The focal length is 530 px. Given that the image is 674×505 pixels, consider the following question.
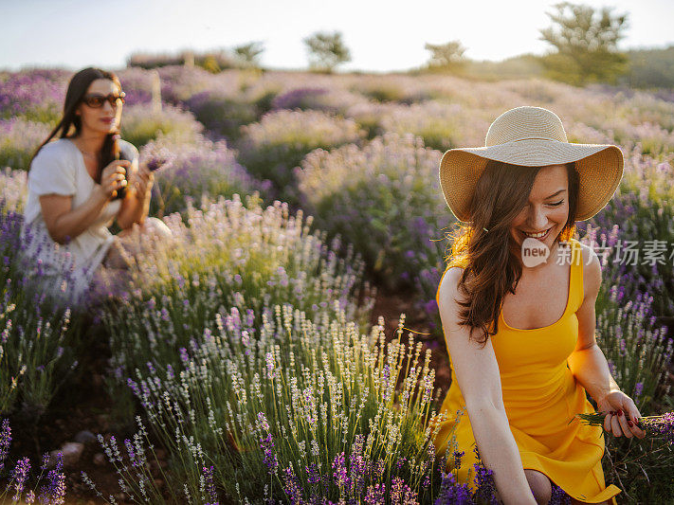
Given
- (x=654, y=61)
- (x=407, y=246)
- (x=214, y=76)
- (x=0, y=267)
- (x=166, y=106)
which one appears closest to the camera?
(x=0, y=267)

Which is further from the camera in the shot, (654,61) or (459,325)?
(654,61)

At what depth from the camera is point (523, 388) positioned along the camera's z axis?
1.84 metres

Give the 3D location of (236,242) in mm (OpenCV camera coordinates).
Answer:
(-655, -68, 3494)

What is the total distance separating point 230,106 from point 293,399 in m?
10.4

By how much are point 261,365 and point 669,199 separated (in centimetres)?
314

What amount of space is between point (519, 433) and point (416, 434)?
37 centimetres

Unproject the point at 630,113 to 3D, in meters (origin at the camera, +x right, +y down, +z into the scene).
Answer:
(4.78, -2.27, 8.51)

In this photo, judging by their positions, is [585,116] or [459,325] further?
[585,116]

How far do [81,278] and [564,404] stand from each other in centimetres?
296

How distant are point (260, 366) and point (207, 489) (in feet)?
1.67

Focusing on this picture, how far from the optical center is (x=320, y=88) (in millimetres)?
12399

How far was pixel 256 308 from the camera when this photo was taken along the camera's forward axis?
9.84 feet

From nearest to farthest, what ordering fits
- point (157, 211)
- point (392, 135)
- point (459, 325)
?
point (459, 325) < point (157, 211) < point (392, 135)

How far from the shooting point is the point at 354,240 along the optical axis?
186 inches

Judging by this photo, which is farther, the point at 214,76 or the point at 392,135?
the point at 214,76

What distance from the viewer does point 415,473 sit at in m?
1.79

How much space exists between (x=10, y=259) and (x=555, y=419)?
10.9ft

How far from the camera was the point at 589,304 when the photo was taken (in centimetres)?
194

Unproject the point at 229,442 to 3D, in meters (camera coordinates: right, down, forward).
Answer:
(-0.48, 0.85, 2.38)

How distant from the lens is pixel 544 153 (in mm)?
1497

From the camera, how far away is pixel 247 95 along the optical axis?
12.7 m

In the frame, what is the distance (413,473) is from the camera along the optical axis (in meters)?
1.82
